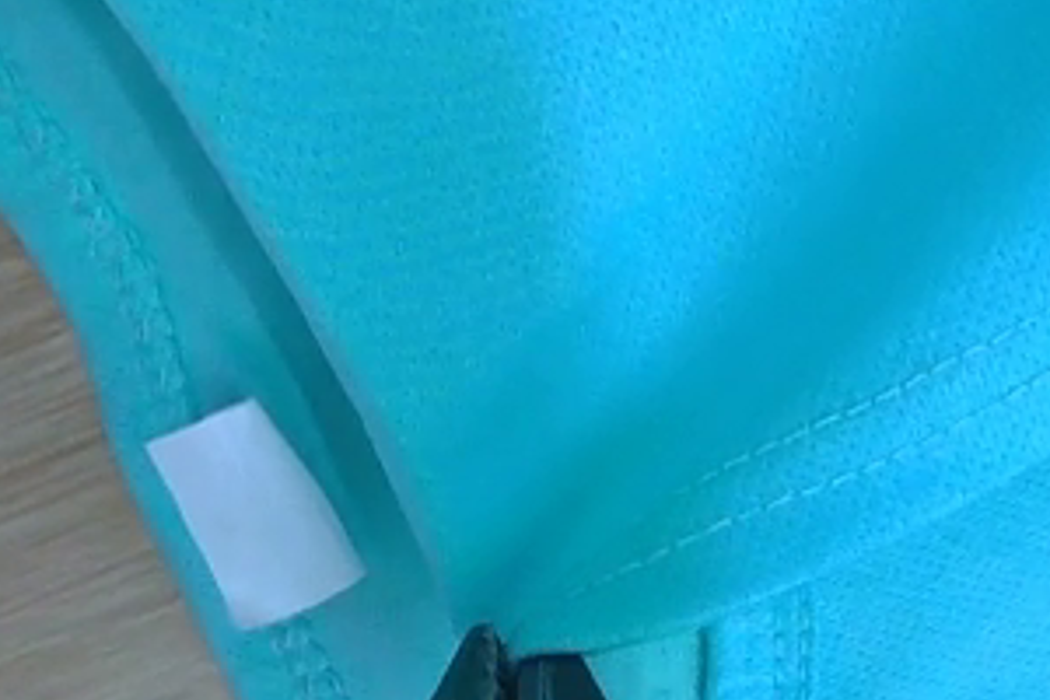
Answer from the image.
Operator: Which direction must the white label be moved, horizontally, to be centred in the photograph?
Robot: Right.
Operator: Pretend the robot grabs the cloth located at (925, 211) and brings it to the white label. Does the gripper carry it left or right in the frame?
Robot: Left.
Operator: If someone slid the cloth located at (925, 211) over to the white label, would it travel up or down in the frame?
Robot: Down.
